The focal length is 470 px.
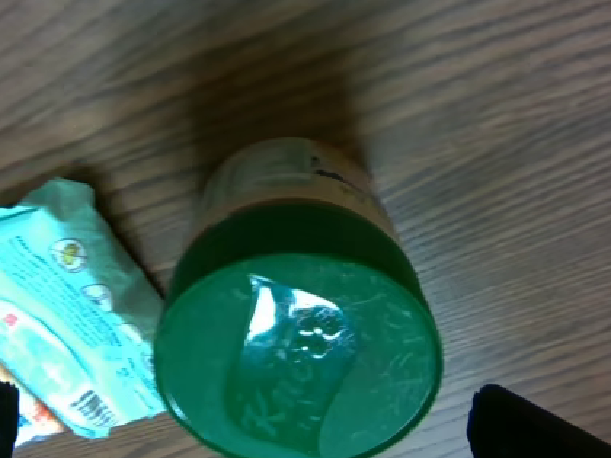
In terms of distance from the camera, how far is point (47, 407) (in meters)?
0.189

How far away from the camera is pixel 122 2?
144mm

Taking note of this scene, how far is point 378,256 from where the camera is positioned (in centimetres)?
10.1

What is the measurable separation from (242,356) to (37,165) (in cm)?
11.8

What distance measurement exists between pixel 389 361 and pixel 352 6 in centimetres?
10.7

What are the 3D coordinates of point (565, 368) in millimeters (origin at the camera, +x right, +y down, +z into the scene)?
(112, 61, 219)

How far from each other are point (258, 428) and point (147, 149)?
0.104 m

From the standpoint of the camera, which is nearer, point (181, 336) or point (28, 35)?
point (181, 336)

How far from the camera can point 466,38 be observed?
15.6 cm

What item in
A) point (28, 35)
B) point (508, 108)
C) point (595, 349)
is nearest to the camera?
point (28, 35)

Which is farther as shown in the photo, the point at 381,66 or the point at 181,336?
the point at 381,66

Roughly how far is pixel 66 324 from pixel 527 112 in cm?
18.1

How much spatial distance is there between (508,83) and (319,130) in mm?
63

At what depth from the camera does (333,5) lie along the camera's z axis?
14.9 centimetres

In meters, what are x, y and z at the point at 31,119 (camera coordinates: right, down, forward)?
(-0.098, -0.039, 0.158)

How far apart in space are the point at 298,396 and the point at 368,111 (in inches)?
3.88

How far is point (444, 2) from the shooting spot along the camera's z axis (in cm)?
15.1

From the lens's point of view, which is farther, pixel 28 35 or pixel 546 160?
pixel 546 160

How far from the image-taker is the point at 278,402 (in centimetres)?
11.1

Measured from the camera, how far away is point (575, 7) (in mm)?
155

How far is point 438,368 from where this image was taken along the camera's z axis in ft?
0.361

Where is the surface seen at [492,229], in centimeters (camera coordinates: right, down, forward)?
(6.9, 0.0, 18.7)

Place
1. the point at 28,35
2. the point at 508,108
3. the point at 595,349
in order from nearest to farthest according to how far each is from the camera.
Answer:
the point at 28,35 < the point at 508,108 < the point at 595,349
